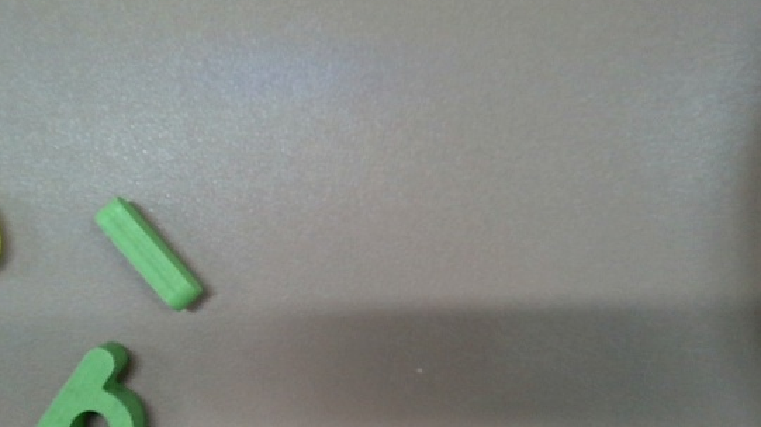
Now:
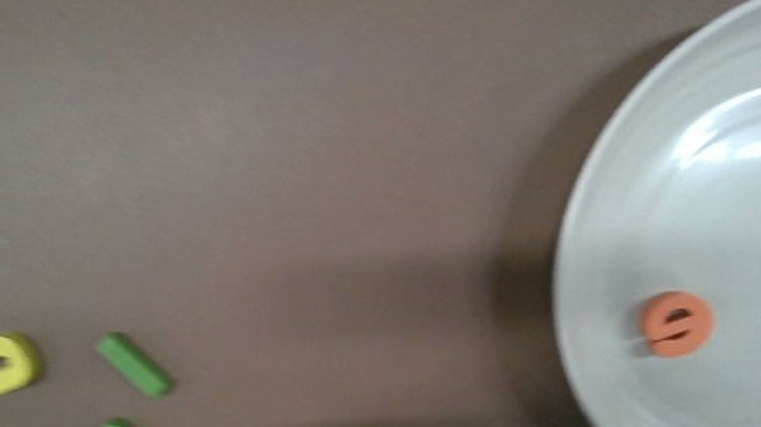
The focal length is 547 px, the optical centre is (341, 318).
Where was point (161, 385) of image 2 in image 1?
[187, 293]
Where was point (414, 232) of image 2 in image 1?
[630, 70]
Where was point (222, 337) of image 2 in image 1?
[295, 222]
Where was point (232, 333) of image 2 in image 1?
[312, 216]
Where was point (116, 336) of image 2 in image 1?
[125, 206]
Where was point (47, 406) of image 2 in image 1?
[6, 311]
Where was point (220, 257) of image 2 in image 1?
[307, 88]
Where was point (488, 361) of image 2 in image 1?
[726, 301]
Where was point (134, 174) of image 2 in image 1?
out of view
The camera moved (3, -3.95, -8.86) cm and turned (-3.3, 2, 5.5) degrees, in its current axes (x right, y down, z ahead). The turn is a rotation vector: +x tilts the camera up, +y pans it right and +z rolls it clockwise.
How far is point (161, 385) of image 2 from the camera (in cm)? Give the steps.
Match in image 1: (187, 293)
Lens distortion: small
Corrected for the turn = (187, 293) rotated by (3.3, -2, -5.5) degrees = (162, 277)
Disparity in y = 277 - 385 = -108 px
Pixels from centre = 277 - 318 = -41 px
Depth = (focal length * move down - pixels from centre * move ahead) / disparity = (547 * (-3.95) - (-41) * (-8.86)) / (-108) = (-2160.65 - 363.26) / (-108) = -2523.91 / (-108) = 23.4 cm
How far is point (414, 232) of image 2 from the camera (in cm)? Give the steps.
Match in image 1: (630, 70)
Lens distortion: small
Corrected for the turn = (630, 70) rotated by (3.3, -2, -5.5) degrees = (587, 9)
Disparity in y = 9 - 232 = -223 px
Pixels from centre = 9 - 318 = -309 px
Depth = (focal length * move down - pixels from centre * move ahead) / disparity = (547 * (-3.95) - (-309) * (-8.86)) / (-223) = (-2160.65 - 2737.74) / (-223) = -4898.39 / (-223) = 22.0 cm
